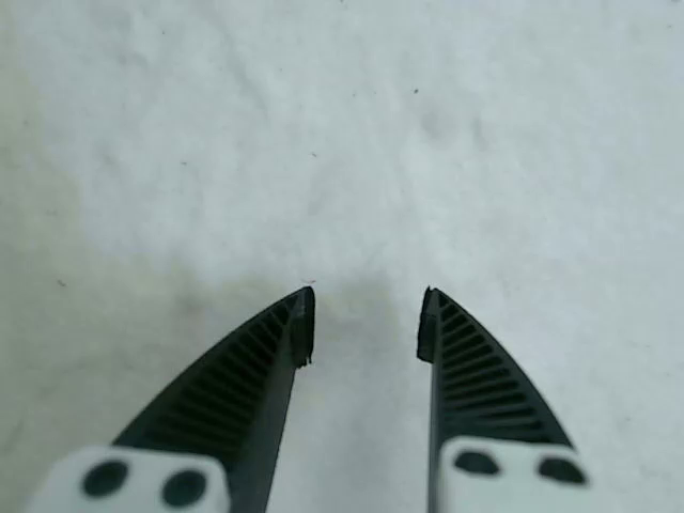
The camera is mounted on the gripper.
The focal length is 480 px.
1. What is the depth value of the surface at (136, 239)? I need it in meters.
0.145
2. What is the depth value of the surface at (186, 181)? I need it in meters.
0.148
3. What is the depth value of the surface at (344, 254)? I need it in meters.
0.156
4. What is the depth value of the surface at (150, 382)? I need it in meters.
0.143
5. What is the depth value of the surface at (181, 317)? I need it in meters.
0.145
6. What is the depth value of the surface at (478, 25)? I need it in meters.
0.163
